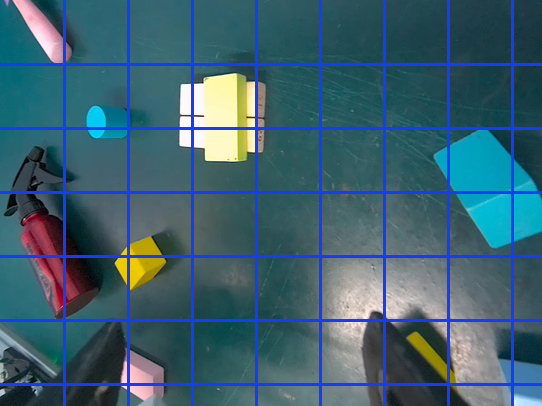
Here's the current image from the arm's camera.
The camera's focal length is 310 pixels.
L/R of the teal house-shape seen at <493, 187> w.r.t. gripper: Right.
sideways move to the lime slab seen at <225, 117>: 0.6 cm left.
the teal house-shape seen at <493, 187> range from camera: 15.3 cm.
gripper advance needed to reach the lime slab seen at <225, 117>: 15.3 cm.
